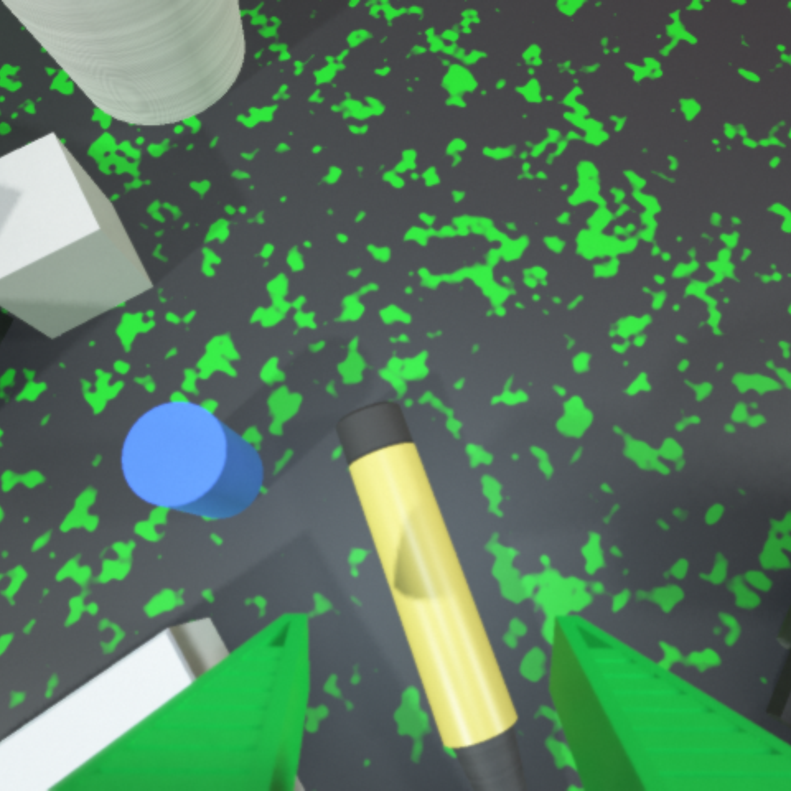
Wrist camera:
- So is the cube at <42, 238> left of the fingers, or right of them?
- Left.
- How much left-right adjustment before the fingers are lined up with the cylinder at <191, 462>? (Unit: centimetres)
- Left by 5.1 centimetres.
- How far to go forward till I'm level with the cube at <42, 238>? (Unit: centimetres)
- 5.6 centimetres.
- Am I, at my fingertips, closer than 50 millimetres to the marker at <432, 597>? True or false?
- True.
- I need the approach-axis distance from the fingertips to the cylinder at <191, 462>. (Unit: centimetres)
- 2.4 centimetres.
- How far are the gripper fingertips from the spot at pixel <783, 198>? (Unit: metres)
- 0.169 metres.
